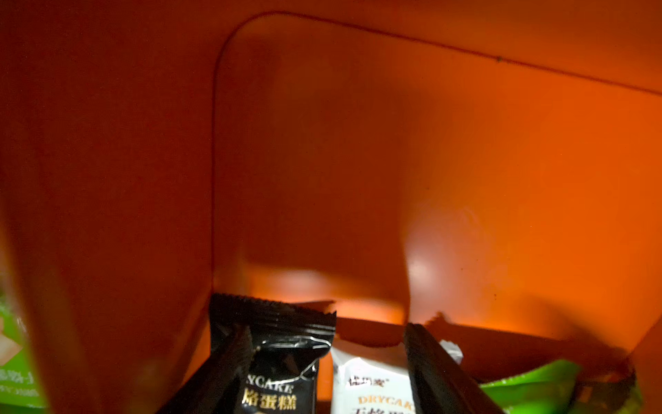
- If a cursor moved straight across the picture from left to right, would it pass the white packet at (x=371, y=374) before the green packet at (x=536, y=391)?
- Yes.
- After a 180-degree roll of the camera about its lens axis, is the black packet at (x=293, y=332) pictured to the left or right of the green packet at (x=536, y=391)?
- Right.
